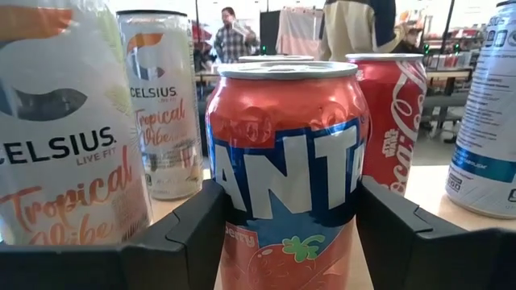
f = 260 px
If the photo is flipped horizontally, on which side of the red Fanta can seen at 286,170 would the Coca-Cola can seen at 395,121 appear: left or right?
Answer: left
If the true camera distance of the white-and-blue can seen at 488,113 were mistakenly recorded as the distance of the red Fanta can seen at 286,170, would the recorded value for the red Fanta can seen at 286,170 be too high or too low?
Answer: too high
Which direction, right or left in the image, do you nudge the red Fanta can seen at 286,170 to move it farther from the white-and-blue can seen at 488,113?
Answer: left
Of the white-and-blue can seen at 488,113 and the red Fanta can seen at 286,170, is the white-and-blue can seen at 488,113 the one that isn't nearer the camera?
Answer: yes
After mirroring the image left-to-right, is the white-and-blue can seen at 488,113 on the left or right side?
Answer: left
